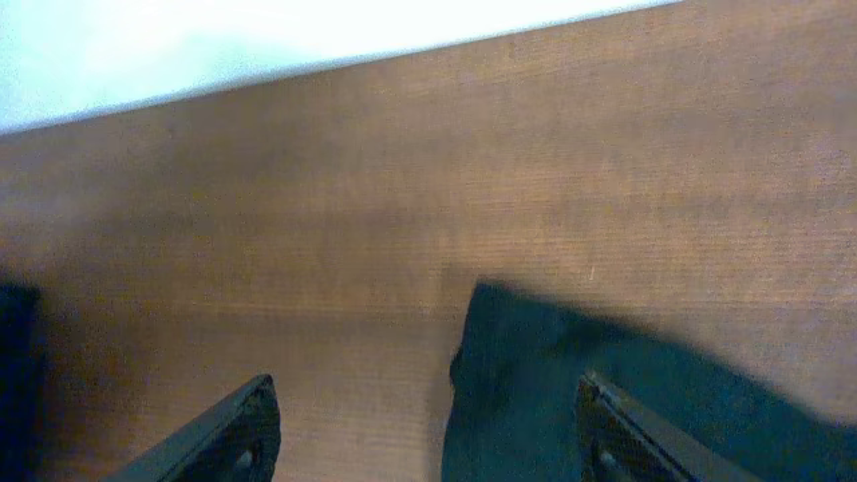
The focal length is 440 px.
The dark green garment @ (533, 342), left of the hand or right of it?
Pretty sure it's right.
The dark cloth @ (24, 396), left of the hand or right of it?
Pretty sure it's left.
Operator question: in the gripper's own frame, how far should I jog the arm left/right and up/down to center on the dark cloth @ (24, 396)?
The in-plane displacement from the gripper axis to the dark cloth @ (24, 396) amounts to 8.7 inches to the left and 4.3 inches down.
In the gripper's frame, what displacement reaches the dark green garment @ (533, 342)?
Shift 1.6 inches to the right, 1.5 inches down and 2.5 inches forward.
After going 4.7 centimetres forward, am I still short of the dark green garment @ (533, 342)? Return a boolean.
True
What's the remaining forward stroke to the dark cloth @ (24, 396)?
The dark cloth @ (24, 396) is 4.1 inches ahead.
